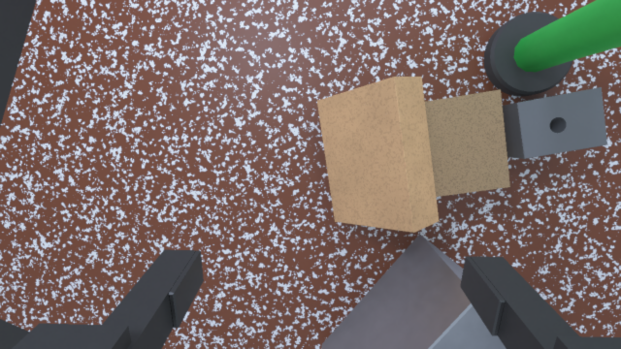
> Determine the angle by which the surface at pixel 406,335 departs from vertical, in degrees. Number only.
0
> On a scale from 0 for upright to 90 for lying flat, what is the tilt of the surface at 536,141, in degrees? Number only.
90
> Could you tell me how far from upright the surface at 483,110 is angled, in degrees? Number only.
90
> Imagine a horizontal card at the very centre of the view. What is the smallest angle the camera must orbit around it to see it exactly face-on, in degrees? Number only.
7
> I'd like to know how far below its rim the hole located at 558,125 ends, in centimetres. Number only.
2.1
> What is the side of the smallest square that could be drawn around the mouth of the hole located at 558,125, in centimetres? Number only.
1.5
